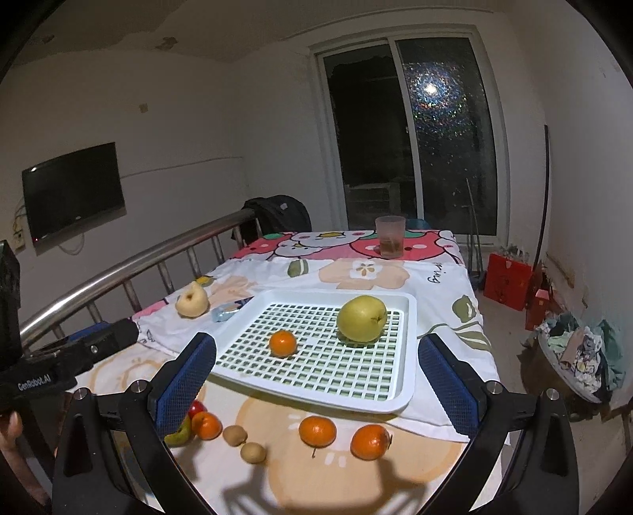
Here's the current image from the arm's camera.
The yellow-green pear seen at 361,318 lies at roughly 12.9 in from the camera.
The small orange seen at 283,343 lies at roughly 13.2 in from the camera.
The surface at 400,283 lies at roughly 20.1 in from the camera.
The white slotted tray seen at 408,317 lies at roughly 14.3 in from the camera.
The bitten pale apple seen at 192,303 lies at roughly 19.3 in from the camera.
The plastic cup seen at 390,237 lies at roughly 25.6 in from the camera.
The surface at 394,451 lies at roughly 7.4 in from the camera.
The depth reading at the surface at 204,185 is 77.8 in.
